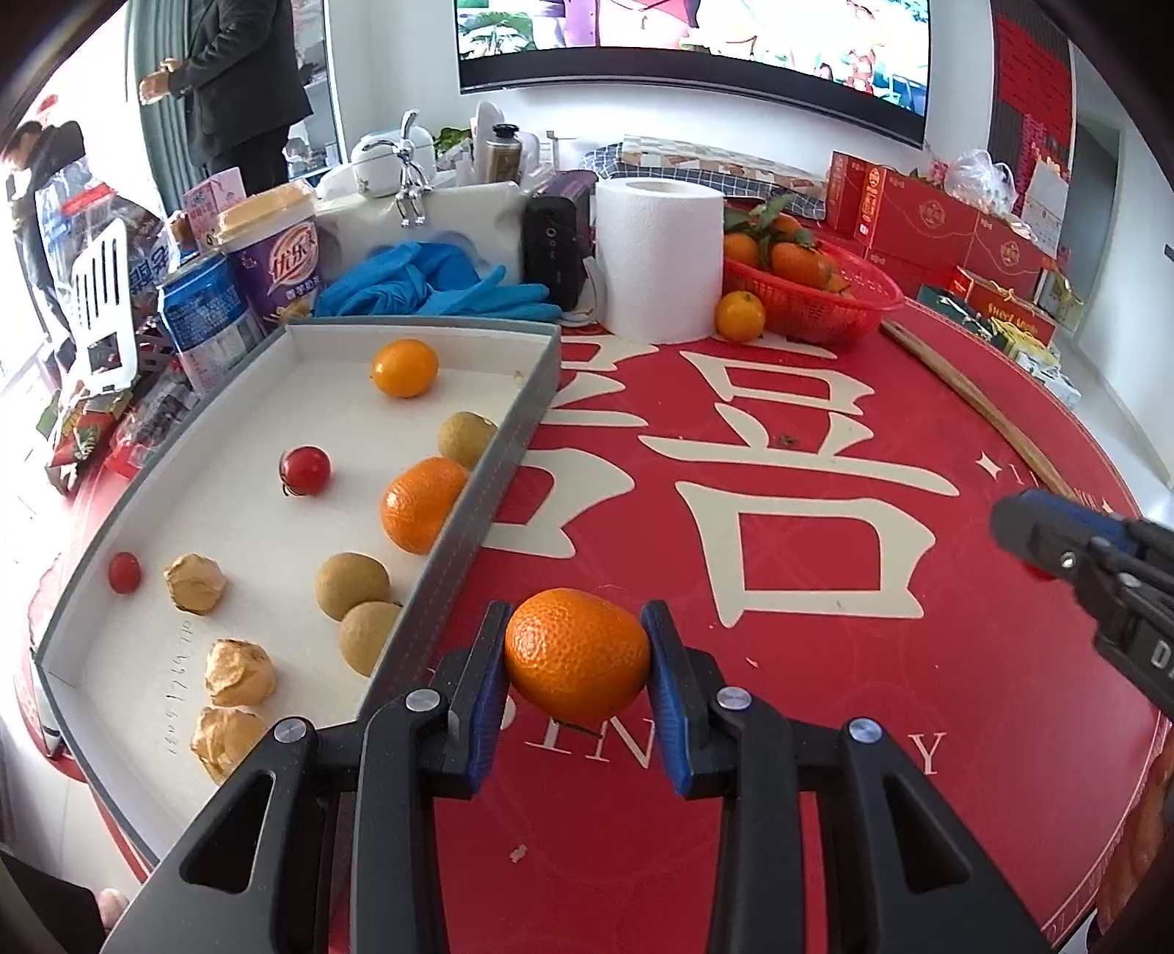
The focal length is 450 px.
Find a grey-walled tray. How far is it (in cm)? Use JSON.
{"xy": [470, 529], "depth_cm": 15.7}
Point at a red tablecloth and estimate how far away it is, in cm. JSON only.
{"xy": [844, 661], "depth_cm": 13.8}
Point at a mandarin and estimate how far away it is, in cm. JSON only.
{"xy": [578, 655], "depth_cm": 9.1}
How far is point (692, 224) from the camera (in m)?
0.217
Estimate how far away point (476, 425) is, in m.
0.186
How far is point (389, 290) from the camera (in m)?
0.256
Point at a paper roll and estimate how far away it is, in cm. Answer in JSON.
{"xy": [657, 257], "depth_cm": 23.2}
